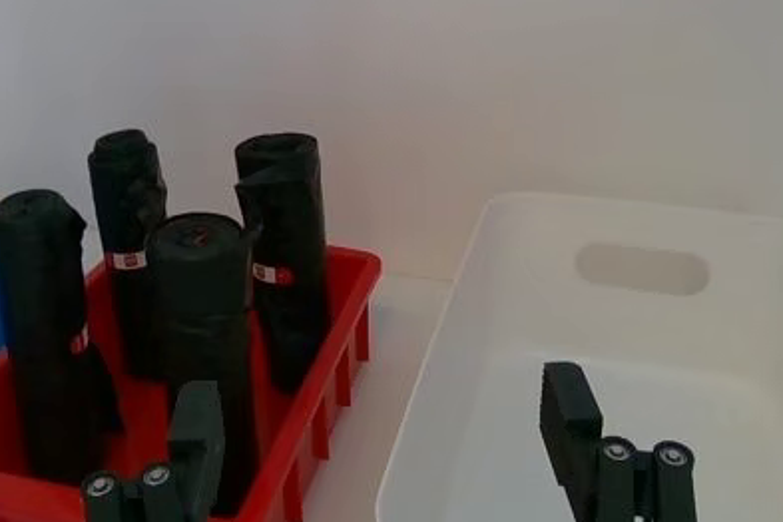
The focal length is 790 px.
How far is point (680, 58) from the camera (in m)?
0.510
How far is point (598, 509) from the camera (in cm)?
13.4
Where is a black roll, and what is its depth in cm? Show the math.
Position in the image: (68, 405)
Opposite edges: (6, 345), (86, 331)
Apparent span = √((86 − 6)² + (345 − 331)²) = 81 px
Physical span ≈ 3.8 cm
Distance from the camera = focal length × physical span ÷ apparent span = 790 × 3.8 ÷ 81 = 37.1 cm
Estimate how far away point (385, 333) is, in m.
0.559
